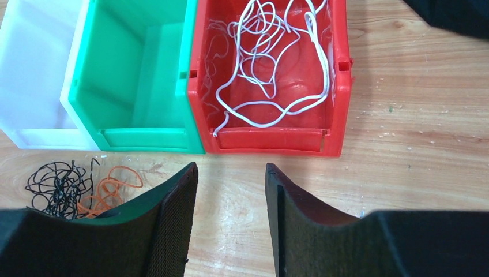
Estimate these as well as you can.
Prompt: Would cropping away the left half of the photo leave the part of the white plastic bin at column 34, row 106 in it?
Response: no

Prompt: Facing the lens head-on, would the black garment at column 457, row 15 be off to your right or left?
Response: left

